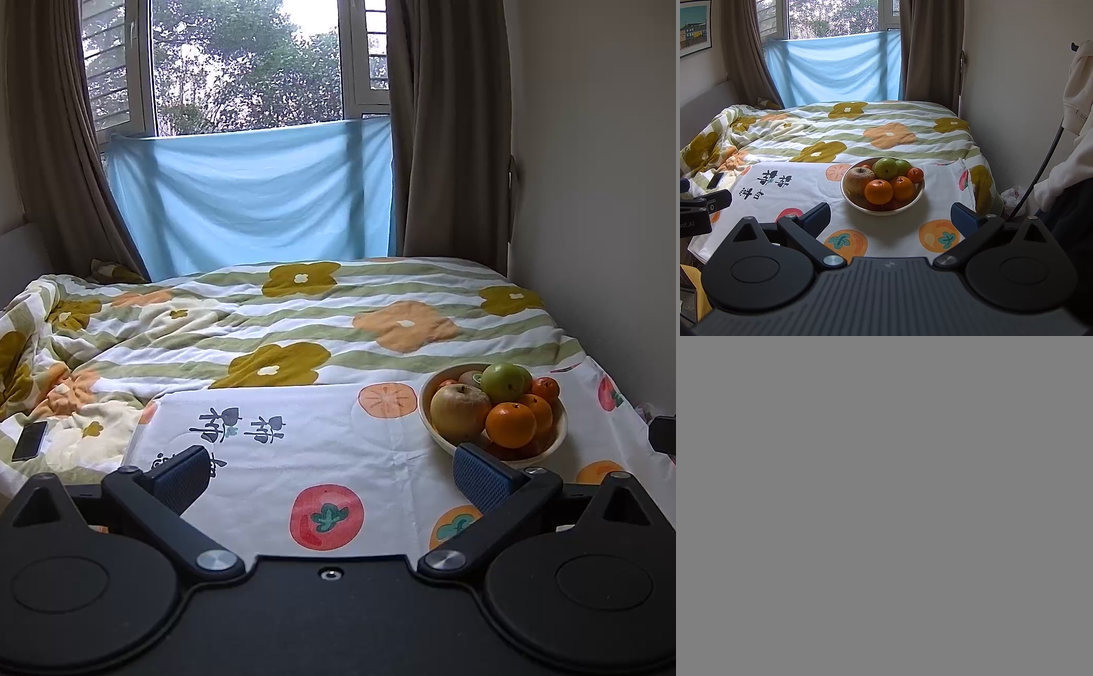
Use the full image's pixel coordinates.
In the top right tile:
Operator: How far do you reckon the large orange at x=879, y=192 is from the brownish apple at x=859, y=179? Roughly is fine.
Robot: Roughly 6 cm in a straight line.
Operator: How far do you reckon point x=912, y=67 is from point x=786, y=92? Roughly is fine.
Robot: Roughly 124 cm in a straight line.
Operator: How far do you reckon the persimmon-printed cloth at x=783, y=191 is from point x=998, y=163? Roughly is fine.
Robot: Roughly 110 cm in a straight line.
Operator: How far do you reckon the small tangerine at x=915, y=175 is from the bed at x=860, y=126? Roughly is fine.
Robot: Roughly 78 cm in a straight line.
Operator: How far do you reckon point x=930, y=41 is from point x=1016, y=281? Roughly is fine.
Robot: Roughly 160 cm in a straight line.
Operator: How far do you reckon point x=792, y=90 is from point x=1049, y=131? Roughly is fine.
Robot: Roughly 201 cm in a straight line.
